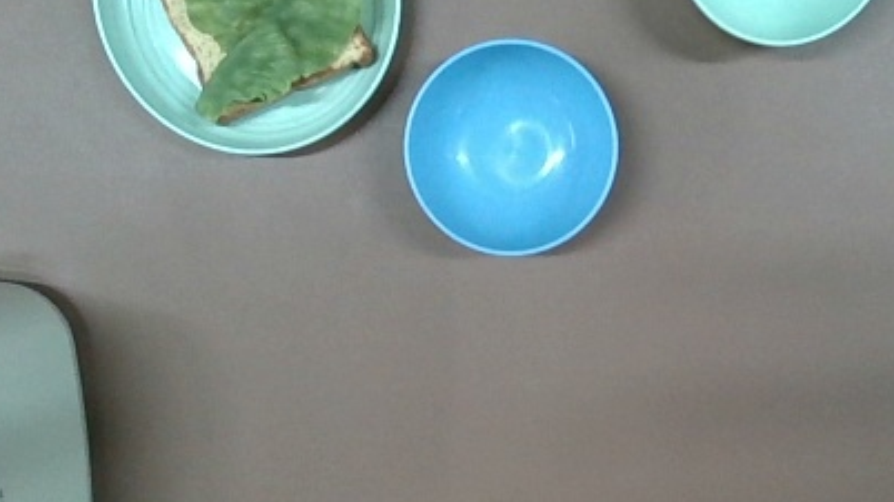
Q: Does a leftward nudge carry the toast plate at (152, 63) away from the centre or toward the centre of the image?
A: toward the centre B: away from the centre
A: B
Q: In a horizontally flipped, selfie-style version of this photo, is the toast plate at (152, 63) on the right or left?
A: left B: right
A: B
